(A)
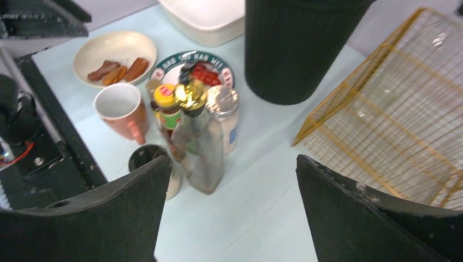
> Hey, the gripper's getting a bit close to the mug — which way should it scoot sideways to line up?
left
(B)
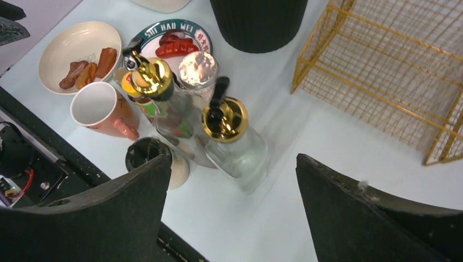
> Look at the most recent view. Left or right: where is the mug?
left
